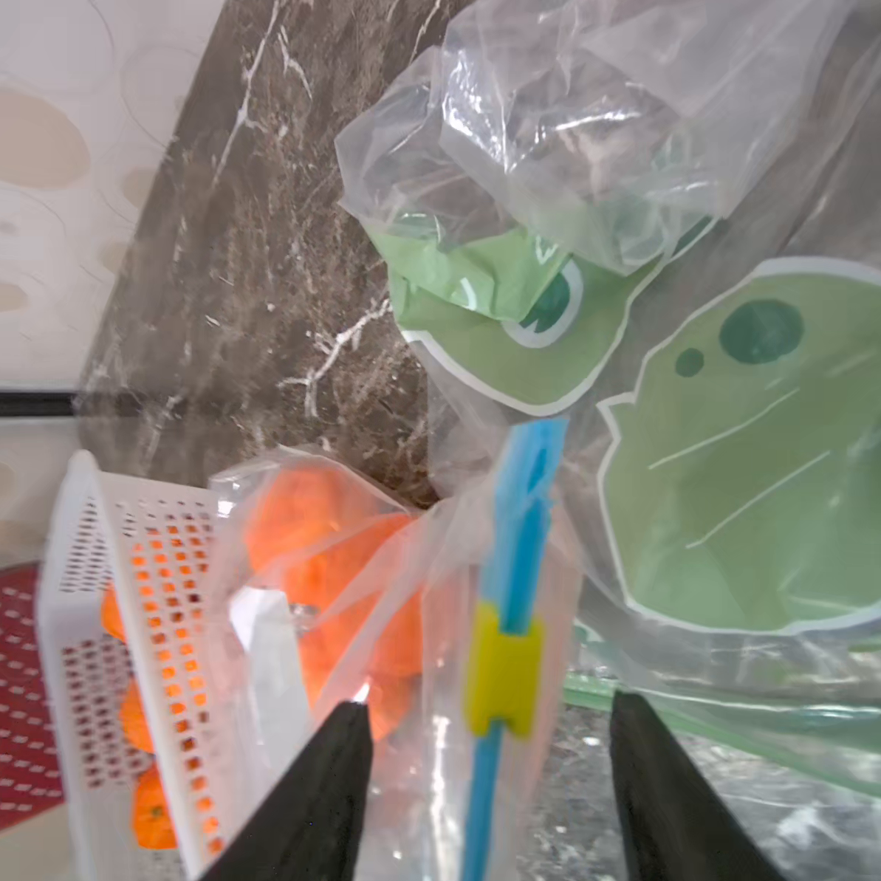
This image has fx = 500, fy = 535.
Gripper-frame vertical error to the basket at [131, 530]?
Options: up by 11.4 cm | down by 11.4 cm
down by 11.4 cm
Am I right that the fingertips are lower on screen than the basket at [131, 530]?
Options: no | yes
yes
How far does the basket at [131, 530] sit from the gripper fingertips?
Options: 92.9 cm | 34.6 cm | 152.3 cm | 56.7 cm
34.6 cm
